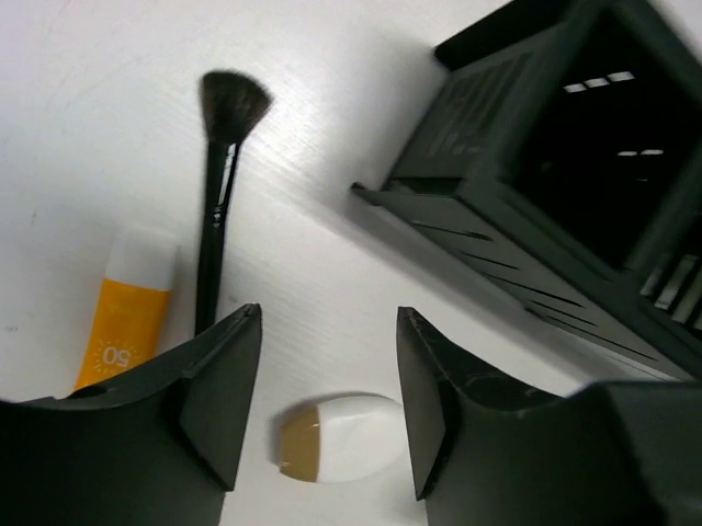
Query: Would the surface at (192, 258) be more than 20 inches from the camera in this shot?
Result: no
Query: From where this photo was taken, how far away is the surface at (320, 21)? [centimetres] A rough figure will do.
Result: 25 centimetres
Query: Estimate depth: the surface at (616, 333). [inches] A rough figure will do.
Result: 8 inches
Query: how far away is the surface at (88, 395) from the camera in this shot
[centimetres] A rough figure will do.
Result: 7 centimetres
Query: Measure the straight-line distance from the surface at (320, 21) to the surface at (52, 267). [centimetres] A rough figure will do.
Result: 21 centimetres
